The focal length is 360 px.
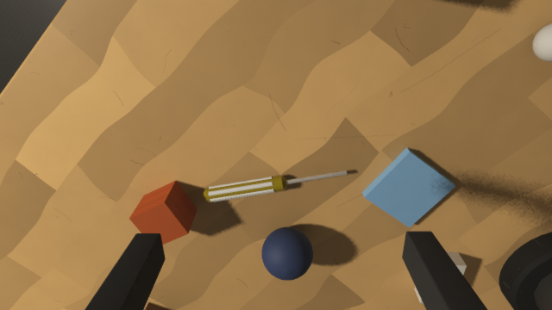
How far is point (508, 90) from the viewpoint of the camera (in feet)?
0.783

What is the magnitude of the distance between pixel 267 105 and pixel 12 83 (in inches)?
6.80

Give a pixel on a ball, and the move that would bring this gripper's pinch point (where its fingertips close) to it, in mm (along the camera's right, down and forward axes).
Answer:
(287,253), offset (6, 37, 124)

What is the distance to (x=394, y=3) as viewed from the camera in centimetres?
21.6

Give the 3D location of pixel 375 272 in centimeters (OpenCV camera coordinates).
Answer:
(8.7, 10.2, 31.1)

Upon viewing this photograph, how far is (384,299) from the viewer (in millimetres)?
325

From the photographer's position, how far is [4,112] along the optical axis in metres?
0.251

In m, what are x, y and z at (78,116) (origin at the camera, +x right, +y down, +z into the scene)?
(-0.138, -0.027, 0.251)

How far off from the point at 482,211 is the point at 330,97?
0.155 meters

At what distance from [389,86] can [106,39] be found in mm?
186

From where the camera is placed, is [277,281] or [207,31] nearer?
[207,31]

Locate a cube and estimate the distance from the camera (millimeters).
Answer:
(165,213), 250 millimeters

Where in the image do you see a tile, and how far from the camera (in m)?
[408, 188], 0.265 m

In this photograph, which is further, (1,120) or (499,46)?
(1,120)

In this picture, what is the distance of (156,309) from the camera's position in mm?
329

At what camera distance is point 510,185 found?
271mm

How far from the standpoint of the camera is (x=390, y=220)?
287 millimetres

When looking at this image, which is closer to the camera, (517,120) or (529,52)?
(529,52)

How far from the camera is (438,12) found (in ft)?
0.715

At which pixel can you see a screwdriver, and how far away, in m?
(257,187), 0.261 m

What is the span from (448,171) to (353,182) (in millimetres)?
71
